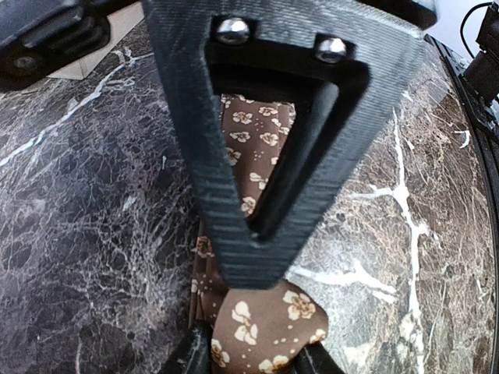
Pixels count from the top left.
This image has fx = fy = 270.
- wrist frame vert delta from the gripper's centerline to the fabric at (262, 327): Up: 2.2 centimeters
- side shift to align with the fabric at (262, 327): Right: 0.3 centimeters
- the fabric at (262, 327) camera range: 7.0 centimeters
